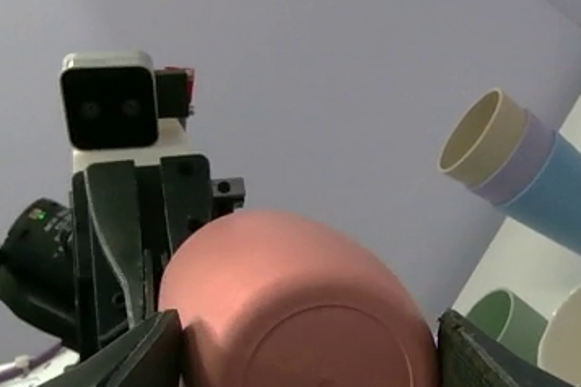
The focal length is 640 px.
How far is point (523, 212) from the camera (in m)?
0.556
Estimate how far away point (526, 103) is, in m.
0.918
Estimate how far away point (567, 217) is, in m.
0.548
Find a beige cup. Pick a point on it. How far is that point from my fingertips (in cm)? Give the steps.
Where the fingertips would meet: pixel (308, 309), depth ≈ 14.9 cm
Beige cup: pixel (484, 140), depth ≈ 52.6 cm
Forward = object depth - fingertip depth = 52.6 - 14.9 = 37.7 cm
Right of the fingertips ≈ 14.1 cm
Down from the fingertips ≈ -9.4 cm
Total distance = sqrt(forward^2 + right^2 + down^2) = sqrt(37.7^2 + 14.1^2 + (-9.4)^2) = 41.3 cm
